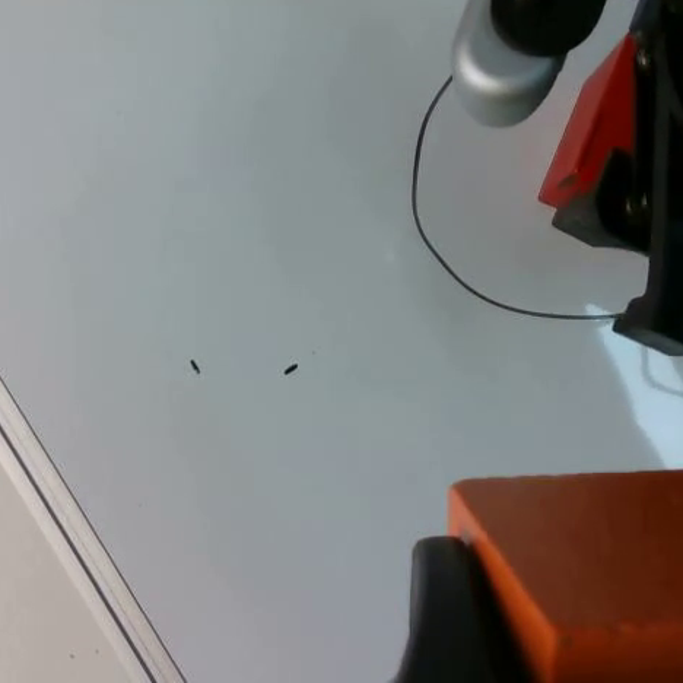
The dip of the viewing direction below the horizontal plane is 88°.
